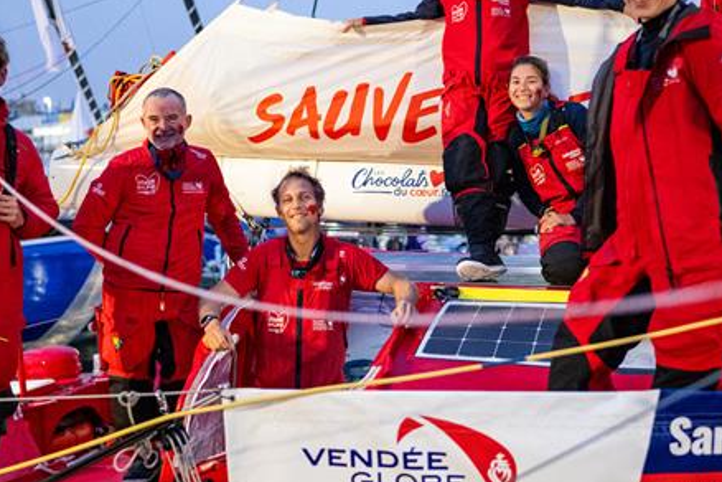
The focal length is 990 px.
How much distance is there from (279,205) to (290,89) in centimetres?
237

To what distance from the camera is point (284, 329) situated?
387cm

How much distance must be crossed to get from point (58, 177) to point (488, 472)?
5.02m

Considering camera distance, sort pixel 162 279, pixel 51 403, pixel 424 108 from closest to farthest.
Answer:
pixel 162 279
pixel 51 403
pixel 424 108

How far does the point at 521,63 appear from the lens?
178 inches

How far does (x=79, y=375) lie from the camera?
5502 mm

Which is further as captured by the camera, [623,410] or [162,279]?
[162,279]

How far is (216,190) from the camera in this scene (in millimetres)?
4716

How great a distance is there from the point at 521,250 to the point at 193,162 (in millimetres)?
5203

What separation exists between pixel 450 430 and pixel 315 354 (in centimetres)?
140

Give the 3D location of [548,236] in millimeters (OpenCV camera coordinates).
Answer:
(869, -20, 4547)

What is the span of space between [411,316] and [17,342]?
4.88 ft

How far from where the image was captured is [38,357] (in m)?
5.47

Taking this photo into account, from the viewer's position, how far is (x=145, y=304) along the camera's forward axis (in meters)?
4.50

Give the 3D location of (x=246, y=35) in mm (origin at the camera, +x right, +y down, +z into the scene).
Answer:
(-722, -1300, 6281)

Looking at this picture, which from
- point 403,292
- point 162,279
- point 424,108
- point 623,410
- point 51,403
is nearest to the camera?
point 623,410

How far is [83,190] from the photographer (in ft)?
22.3

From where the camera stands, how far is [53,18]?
13.2m

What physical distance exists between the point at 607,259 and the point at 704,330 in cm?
35

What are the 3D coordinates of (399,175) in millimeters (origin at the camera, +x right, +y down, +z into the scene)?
(241, -403, 6095)

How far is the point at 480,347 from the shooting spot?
3.98 meters

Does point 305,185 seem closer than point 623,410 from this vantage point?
No

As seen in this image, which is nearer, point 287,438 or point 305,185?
point 287,438
